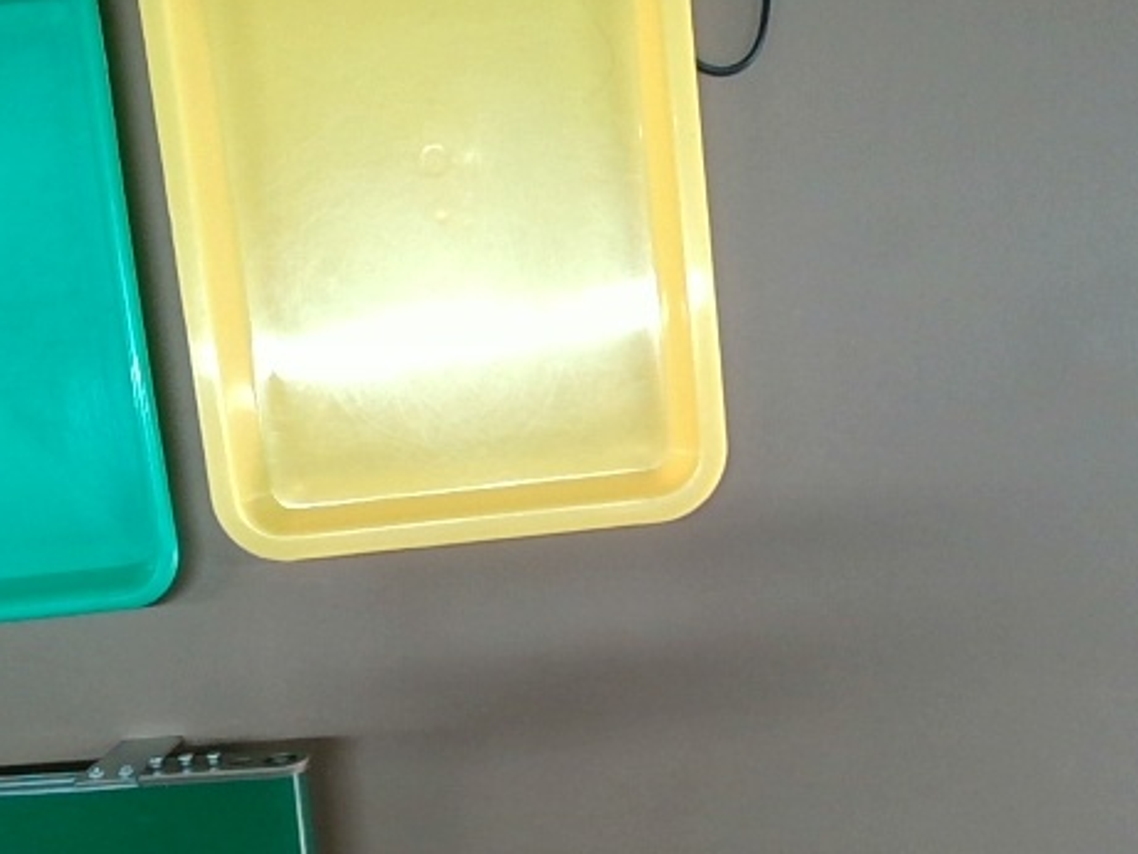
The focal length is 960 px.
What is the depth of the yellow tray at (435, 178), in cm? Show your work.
Actual size ~ 26.3 cm
Edge pixels: (177, 255), (704, 212)
Size in the image = sqrt((704 - 177)**2 + (255 - 212)**2) = 529 px
Distance from the camera = focal length * actual size / size in the image = 960 * 26.3 / 529 = 47.7 cm
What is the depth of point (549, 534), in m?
0.518
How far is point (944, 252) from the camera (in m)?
0.496
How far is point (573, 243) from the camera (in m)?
0.497
